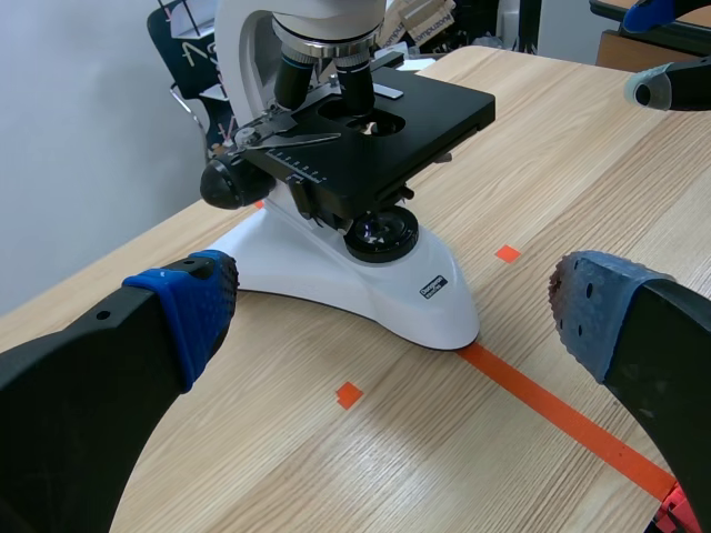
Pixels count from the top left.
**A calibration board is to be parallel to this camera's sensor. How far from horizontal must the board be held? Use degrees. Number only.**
45

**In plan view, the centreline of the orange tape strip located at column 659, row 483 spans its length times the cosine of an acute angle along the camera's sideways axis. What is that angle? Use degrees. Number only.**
49

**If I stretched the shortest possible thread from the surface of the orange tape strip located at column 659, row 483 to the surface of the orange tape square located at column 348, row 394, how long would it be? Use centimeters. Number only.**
8.8

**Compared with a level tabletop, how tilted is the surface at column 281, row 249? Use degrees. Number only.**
20

